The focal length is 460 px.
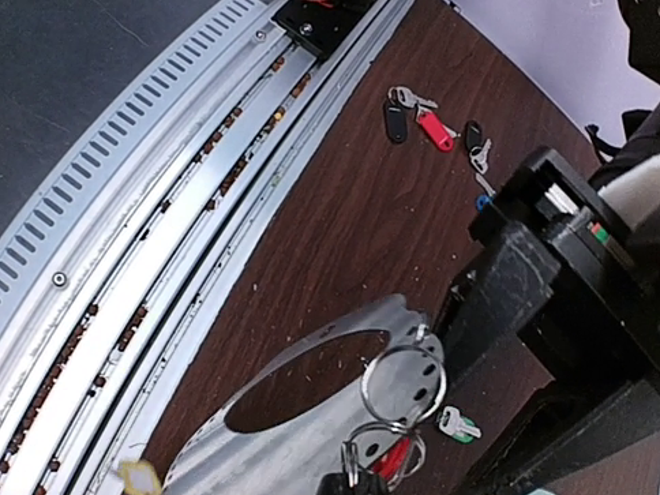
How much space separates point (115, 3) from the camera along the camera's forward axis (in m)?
0.340

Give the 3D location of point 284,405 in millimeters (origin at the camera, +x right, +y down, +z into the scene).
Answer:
(-34, 116, 327)

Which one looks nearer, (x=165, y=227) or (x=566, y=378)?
(x=566, y=378)

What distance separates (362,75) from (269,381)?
11.92 inches

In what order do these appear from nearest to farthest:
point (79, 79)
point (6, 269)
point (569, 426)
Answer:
point (569, 426) < point (6, 269) < point (79, 79)

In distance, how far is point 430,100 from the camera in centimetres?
47.7

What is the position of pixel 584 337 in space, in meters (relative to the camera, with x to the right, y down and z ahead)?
(0.082, 0.029, 0.132)

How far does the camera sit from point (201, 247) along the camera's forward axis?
1.088 feet

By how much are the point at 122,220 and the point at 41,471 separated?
0.185 meters

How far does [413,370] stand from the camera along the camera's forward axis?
0.409ft

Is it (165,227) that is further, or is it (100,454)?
(165,227)

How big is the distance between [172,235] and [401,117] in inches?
9.93

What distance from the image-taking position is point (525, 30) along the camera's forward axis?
0.589 m

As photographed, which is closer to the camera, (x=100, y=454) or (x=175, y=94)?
(x=100, y=454)

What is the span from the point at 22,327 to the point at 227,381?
14.9 cm

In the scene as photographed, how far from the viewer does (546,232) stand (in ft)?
0.419

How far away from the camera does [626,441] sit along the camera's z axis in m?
0.109

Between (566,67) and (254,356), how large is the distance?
2.005 ft

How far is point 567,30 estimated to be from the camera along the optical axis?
0.556 metres

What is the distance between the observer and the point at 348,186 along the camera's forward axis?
400mm

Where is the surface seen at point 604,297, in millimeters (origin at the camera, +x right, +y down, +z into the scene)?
(77, 14, 115)

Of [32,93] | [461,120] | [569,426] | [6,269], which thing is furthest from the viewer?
[461,120]

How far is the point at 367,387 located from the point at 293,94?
327 millimetres
